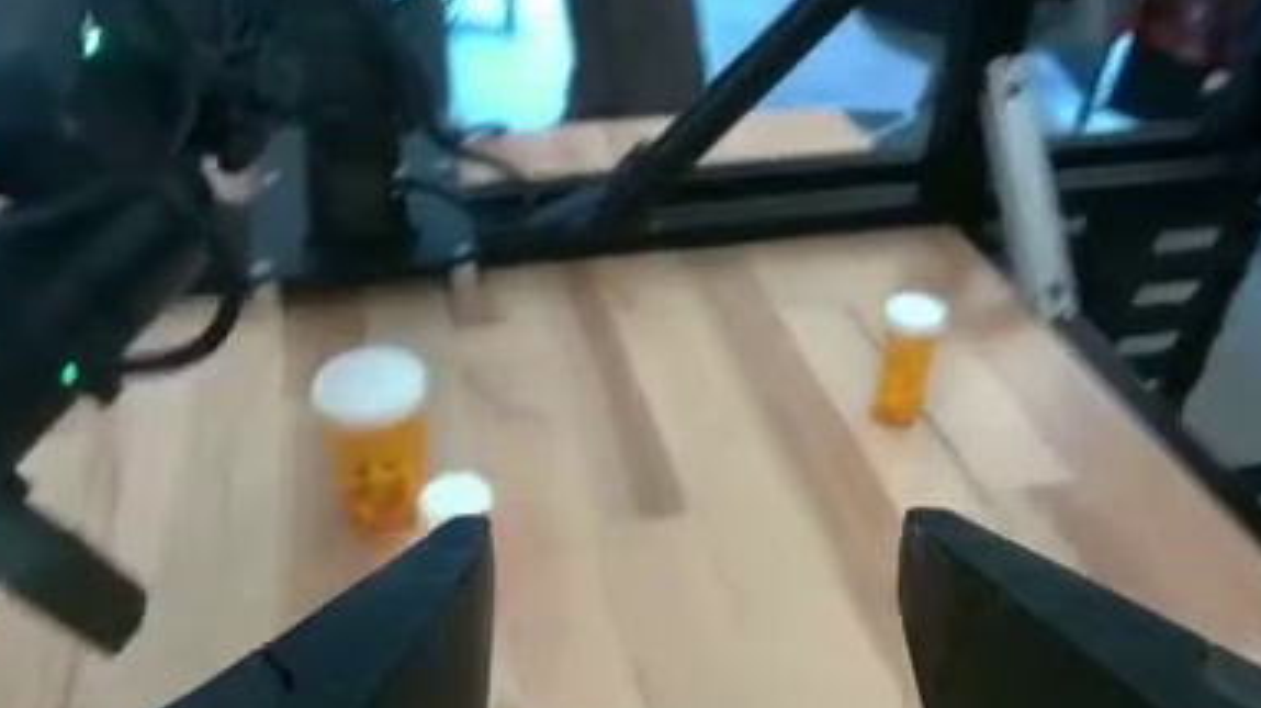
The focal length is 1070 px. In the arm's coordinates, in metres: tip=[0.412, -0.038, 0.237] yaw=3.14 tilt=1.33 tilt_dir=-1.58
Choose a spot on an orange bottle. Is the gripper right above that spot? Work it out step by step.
Orange bottle: at (370, 433)
Going straight down, the gripper lands: below the image
Gap right in the image ≈ -0.097 m
Gap up in the image ≈ 0.253 m
Image right, in the arm's axes = (cos(yaw), sin(yaw)) = (cos(3.14), sin(3.14)) = (-1.000, 0.002)
Image up, in the arm's axes = (-sin(yaw), cos(yaw)) = (-0.002, -1.000)
Move = gap right * image right + gap up * image up = -0.097 * (-1.000, 0.002) + 0.253 * (-0.002, -1.000) = (0.096, -0.253) m
Goal = tip + move = (0.412, -0.038) + (0.096, -0.253) = (0.508, -0.291) m
Distance to move = sqrt(0.096^2 + (-0.253)^2) = 0.271 m
Lined up (within 0.02 m)? 0.271 >= 0.02, so no
